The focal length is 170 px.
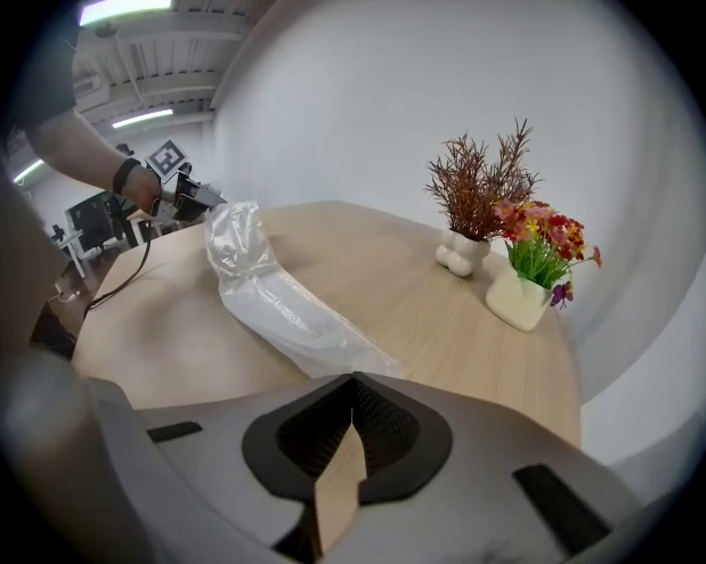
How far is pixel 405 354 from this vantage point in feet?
0.571

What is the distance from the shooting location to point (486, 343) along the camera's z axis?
0.189m

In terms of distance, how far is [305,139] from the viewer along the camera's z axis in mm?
928

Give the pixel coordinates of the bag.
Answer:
[276, 304]

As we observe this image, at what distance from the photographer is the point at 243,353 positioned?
154mm

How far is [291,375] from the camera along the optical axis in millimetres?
145

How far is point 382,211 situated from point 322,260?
0.581 meters

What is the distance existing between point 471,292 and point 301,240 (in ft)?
1.267

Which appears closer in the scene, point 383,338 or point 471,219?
point 383,338

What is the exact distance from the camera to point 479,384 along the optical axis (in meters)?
0.143

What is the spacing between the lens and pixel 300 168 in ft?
3.481

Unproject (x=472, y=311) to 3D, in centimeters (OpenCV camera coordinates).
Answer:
(19.1, 4.7, 24.1)

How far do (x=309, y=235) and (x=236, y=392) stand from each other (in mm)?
387

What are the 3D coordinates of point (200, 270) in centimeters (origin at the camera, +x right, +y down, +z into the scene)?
(-29.3, -2.2, 26.5)

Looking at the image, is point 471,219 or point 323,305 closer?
point 323,305

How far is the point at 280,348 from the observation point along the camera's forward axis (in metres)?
0.167

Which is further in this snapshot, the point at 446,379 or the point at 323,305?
the point at 323,305

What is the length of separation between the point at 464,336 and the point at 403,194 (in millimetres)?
675
